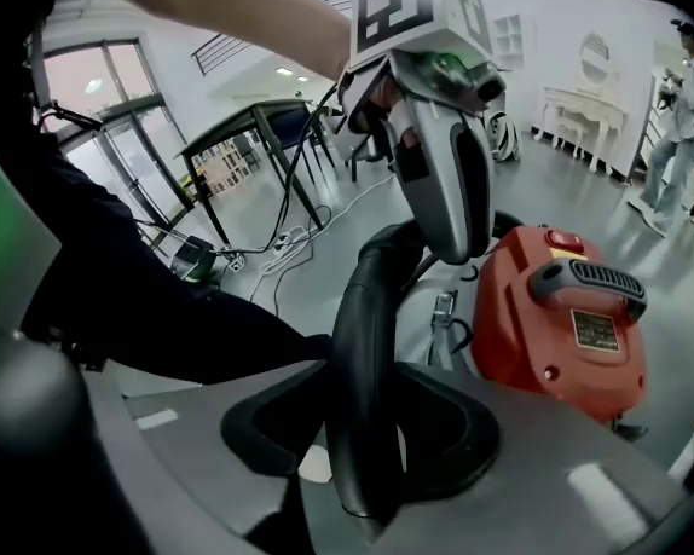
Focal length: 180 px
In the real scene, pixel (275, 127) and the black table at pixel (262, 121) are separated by 1172 millimeters, point to point.
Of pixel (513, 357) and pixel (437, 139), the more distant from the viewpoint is pixel (513, 357).
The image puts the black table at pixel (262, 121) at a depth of 634 millimeters.
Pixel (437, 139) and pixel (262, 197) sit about 2165 millimeters from each other.
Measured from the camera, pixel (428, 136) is 71 millimeters away.
